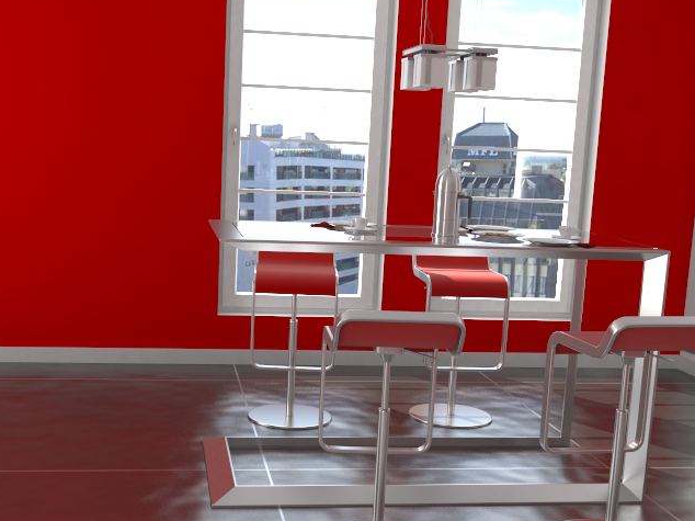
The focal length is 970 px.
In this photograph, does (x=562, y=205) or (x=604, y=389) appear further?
(x=562, y=205)

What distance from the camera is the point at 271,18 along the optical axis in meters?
5.76

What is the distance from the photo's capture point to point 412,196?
19.4ft

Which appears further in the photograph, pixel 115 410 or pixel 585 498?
pixel 115 410

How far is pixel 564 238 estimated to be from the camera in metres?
3.95

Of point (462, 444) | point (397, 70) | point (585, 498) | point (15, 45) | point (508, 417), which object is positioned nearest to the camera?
point (585, 498)

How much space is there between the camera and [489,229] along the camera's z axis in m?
4.20

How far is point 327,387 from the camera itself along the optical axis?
5.40 meters

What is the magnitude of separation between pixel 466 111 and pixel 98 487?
3420mm

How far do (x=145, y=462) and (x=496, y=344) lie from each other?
281 cm

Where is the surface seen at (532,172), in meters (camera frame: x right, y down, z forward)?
(1.15, -0.54, 6.18)

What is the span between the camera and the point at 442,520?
3561mm

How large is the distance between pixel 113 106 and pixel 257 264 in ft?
4.84

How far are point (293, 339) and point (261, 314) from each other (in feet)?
3.96

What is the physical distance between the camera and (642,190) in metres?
6.20

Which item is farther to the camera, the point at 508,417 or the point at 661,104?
the point at 661,104

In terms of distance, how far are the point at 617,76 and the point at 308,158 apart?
1.95m

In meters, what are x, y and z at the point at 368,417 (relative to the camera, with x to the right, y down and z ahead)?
(0.11, 0.79, 4.86)

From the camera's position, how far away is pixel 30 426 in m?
4.39

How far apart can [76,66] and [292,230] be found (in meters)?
2.30

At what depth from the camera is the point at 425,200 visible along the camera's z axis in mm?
5947

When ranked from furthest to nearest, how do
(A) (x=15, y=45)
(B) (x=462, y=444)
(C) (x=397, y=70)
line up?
(C) (x=397, y=70), (A) (x=15, y=45), (B) (x=462, y=444)

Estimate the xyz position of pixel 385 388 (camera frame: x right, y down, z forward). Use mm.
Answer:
(124, 423, 3200)
